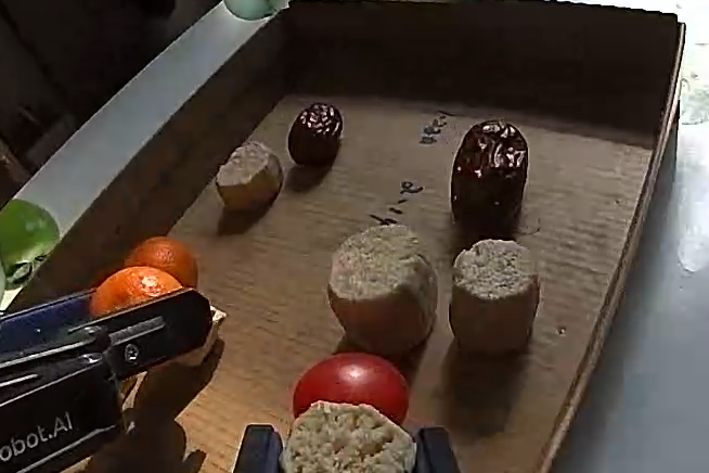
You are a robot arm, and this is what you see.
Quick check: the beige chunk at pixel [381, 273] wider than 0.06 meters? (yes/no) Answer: No
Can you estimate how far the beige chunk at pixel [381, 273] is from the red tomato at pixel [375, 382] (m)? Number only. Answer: 0.033
